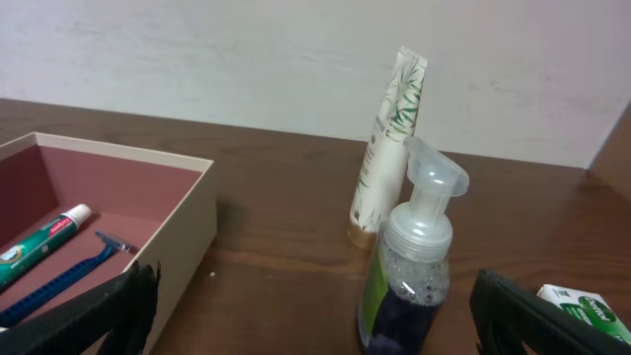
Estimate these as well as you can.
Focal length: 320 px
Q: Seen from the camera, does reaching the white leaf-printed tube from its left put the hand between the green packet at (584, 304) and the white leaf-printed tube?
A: No.
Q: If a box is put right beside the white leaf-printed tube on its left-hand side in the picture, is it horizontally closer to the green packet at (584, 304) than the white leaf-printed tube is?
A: No.
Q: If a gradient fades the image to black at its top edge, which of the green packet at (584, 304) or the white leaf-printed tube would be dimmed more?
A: The white leaf-printed tube.
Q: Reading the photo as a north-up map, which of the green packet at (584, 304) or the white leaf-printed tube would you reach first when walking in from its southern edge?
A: The green packet.
